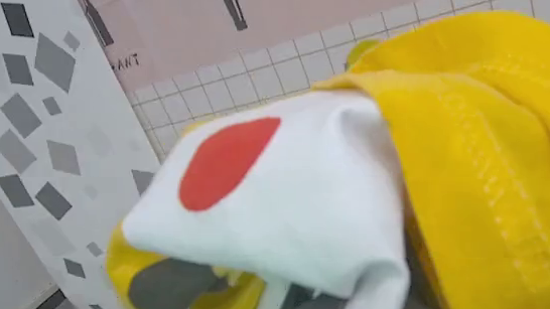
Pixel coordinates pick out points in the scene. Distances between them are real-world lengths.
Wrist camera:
Please give distance of the spot at column 142, row 177 from the spot at column 3, row 11.
Answer: 388 millimeters.
How far is the spot at column 84, row 4 from where the picture was taken?
Answer: 907 millimeters.
the depth at the spot at column 230, row 95?
Answer: 866 millimeters.
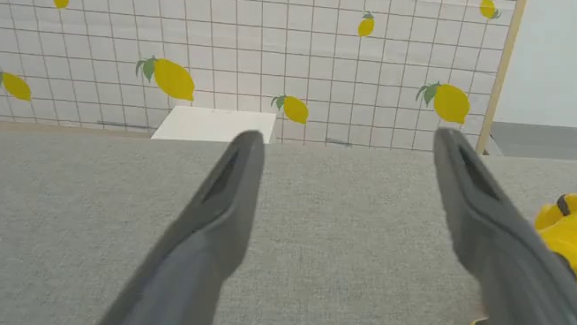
Please give distance of the spot at column 531, row 210 from the lemon-print tiled wall panel at pixel column 210, row 13.
Answer: 683 millimeters.
How far is the lemon-print tiled wall panel at pixel column 210, row 13 from where the picture was taken?
Answer: 824 millimeters.
the depth at the spot at column 180, row 85?
Answer: 914 millimeters.
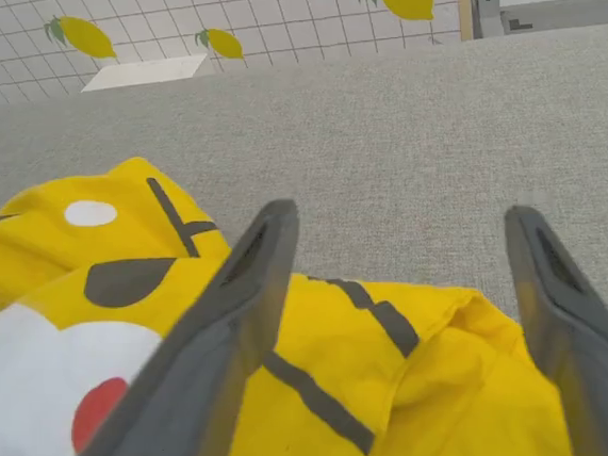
Please give distance of the spot at column 450, row 297 from the garment at pixel column 424, row 385.
Answer: 28 millimeters.
How far is the spot at column 307, row 26 from where the picture was taken?
Answer: 872 millimeters.
the depth at the garment at pixel column 424, row 385?
Answer: 153 millimeters.
